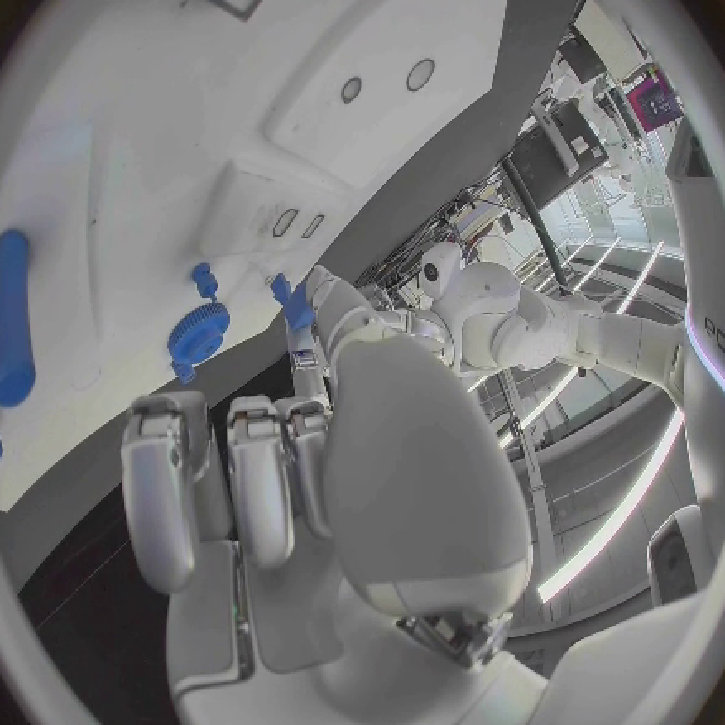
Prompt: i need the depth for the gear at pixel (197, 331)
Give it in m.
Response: 0.157m

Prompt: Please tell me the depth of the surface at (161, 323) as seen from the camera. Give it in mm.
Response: 124mm

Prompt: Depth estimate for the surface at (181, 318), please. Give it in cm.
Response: 14.0cm

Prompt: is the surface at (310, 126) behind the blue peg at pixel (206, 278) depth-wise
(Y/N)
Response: N

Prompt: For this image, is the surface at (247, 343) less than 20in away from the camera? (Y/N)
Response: Y

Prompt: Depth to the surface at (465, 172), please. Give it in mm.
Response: 349mm

